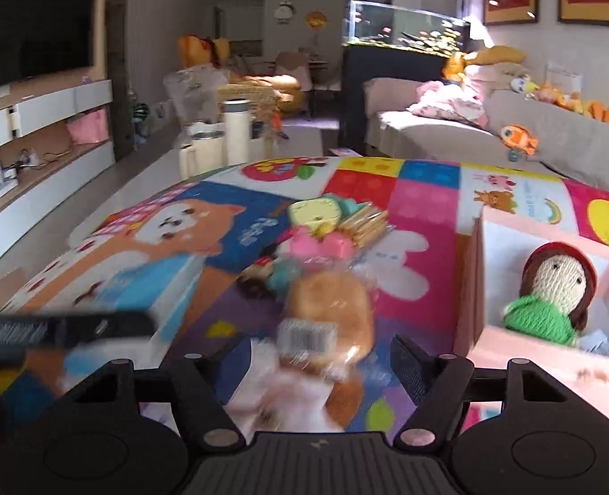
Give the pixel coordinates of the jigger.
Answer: This photo doesn't show any jigger.
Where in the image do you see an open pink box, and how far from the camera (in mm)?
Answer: (551, 361), 147 millimeters
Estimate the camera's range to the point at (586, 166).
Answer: 885 millimeters.
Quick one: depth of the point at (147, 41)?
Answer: 2719 millimeters.
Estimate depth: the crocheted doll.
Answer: 216 millimeters.
